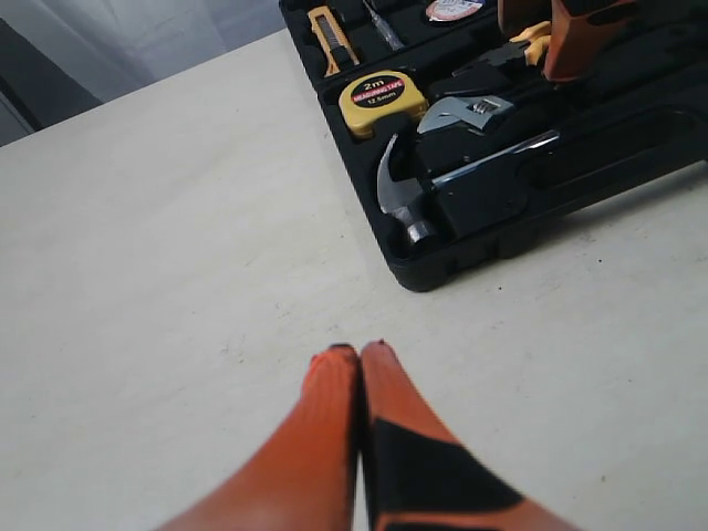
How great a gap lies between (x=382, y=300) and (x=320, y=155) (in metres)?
0.162

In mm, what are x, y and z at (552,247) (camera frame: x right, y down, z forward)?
(112, 4, 306)

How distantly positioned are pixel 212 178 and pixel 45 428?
0.713ft

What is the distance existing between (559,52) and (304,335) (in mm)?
212

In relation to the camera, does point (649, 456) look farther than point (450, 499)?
Yes

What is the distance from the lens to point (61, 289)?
406 millimetres

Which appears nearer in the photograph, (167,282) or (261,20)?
(167,282)

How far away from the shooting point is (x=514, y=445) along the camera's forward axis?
0.239m

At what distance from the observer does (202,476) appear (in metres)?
0.271

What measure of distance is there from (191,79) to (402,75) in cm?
29.3

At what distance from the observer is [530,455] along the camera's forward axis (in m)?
0.234

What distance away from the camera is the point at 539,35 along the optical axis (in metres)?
0.406

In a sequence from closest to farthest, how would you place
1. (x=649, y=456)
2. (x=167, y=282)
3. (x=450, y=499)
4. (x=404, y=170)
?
(x=450, y=499) < (x=649, y=456) < (x=404, y=170) < (x=167, y=282)

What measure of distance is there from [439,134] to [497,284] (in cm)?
11.1

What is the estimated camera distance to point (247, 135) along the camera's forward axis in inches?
19.05

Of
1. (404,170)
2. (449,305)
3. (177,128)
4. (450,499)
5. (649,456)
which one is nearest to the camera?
(450,499)

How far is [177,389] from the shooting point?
12.28 inches

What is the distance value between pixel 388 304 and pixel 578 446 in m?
0.119

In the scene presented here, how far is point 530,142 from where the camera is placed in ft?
1.065

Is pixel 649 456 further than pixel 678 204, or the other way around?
pixel 678 204

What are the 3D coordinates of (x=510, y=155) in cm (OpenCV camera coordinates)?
(9.2, -4.9, 31.6)

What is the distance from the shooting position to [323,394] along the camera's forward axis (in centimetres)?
9.2

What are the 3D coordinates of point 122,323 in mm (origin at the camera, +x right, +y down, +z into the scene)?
(-152, 55, 362)
